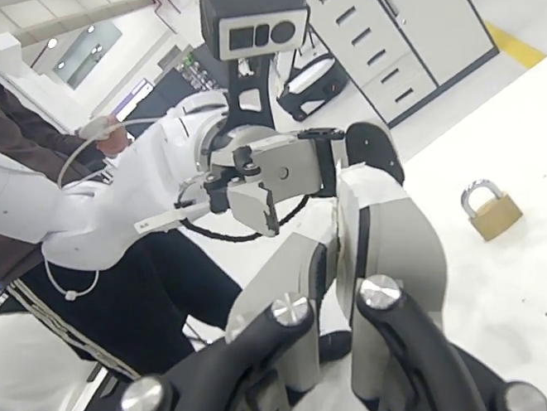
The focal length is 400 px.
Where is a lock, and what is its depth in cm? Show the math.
Location: (494, 210)
Opposite edges: (470, 221), (505, 193)
Apparent size = √((505 - 470)² + (221 - 193)²) = 45 px
Physical size ≈ 4.1 cm
Depth = focal length · physical size / apparent size = 400 · 4.1 / 45 = 36.4 cm
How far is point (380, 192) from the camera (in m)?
0.102
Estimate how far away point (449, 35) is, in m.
1.944
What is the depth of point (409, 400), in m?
0.076
